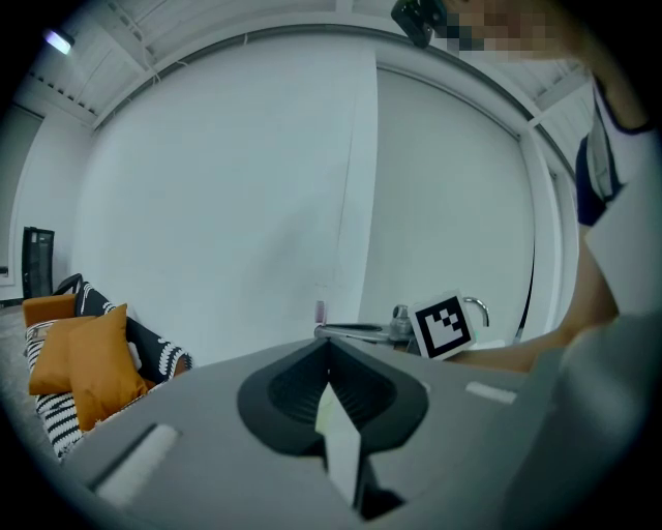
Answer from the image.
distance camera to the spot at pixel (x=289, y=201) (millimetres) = 467
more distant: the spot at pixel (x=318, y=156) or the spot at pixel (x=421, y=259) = spot at pixel (x=421, y=259)
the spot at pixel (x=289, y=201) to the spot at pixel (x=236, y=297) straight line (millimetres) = 359
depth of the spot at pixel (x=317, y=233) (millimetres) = 470
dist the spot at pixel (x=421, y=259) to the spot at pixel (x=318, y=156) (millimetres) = 600
